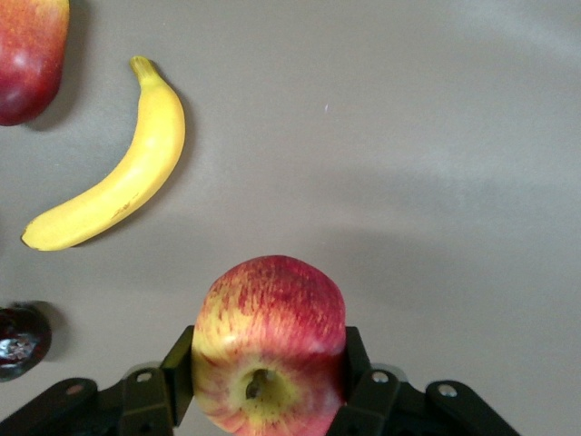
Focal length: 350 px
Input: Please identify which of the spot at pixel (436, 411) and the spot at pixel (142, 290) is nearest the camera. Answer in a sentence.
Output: Depth-wise, of the spot at pixel (436, 411) and the spot at pixel (142, 290), the nearer is the spot at pixel (436, 411).
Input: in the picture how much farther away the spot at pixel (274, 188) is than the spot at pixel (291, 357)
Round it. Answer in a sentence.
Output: Relative to the spot at pixel (291, 357), the spot at pixel (274, 188) is further back by 20 cm.
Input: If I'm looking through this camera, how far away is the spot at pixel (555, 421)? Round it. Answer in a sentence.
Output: The spot at pixel (555, 421) lies at roughly 37 cm from the camera.
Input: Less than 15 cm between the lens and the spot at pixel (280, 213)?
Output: no
